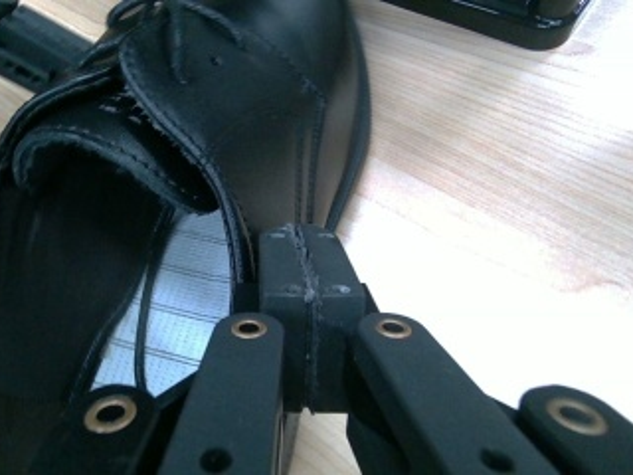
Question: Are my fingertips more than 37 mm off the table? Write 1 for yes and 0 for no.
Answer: 1

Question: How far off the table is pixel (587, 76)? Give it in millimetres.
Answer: 0 mm

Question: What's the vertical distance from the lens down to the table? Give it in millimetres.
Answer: 171 mm

